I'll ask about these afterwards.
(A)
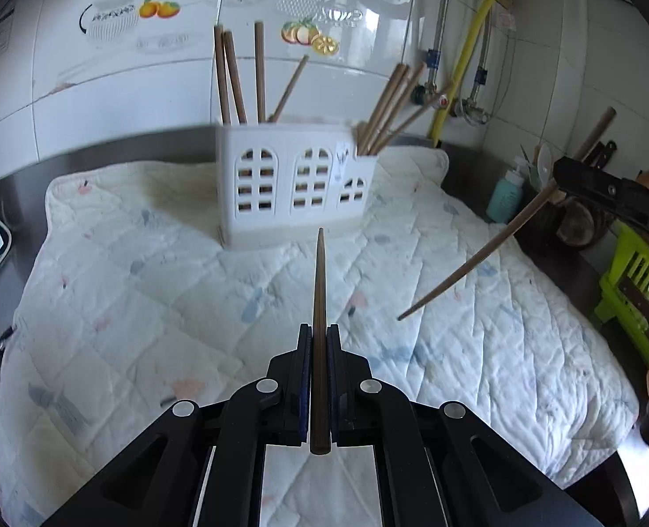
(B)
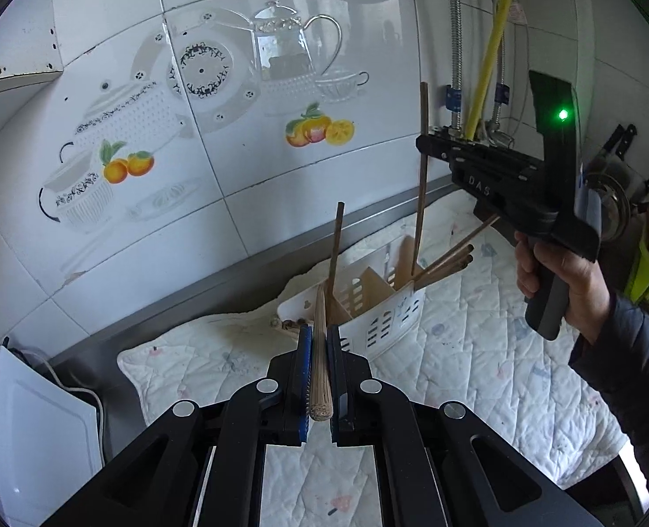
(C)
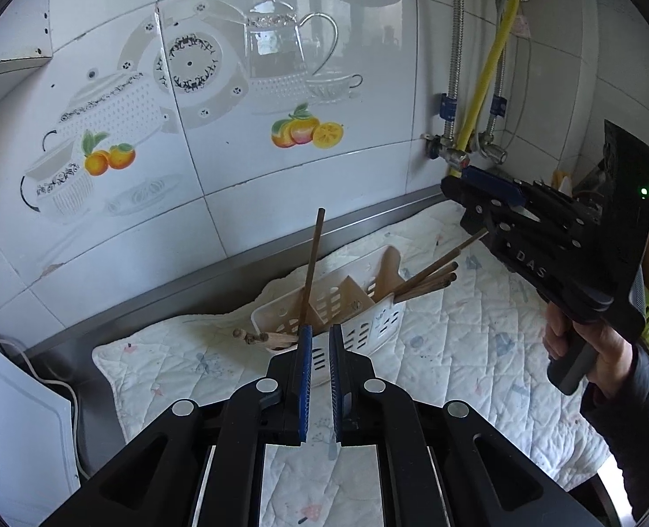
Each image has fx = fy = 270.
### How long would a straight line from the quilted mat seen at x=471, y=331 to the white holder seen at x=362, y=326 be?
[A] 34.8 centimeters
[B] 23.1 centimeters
B

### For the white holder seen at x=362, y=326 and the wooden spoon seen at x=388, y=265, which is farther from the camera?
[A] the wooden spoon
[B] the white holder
A

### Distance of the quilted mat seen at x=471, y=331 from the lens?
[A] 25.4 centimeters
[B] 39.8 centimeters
B

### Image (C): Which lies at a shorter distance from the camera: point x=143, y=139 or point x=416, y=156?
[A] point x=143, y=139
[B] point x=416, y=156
A

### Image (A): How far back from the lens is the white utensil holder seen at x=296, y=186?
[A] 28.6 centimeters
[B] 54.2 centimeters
A

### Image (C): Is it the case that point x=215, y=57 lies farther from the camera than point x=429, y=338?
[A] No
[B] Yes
A

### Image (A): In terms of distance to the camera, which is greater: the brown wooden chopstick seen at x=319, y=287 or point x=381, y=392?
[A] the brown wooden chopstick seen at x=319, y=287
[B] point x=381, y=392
A

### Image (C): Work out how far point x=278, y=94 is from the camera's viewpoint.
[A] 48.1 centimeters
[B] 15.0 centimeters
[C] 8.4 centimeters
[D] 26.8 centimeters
D

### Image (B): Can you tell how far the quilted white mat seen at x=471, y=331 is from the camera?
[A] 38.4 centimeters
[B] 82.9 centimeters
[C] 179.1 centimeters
A

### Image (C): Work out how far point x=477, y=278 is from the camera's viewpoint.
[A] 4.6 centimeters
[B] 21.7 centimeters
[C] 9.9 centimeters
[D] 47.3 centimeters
D

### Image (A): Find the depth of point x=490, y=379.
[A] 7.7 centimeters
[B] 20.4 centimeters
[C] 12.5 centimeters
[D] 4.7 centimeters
B

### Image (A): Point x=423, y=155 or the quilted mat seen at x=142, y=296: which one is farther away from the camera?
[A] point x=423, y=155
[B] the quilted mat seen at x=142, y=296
A

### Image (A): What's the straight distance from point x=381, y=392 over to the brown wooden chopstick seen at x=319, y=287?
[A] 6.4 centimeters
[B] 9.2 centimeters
B

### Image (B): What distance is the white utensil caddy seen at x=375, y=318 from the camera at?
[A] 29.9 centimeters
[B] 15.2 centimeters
A

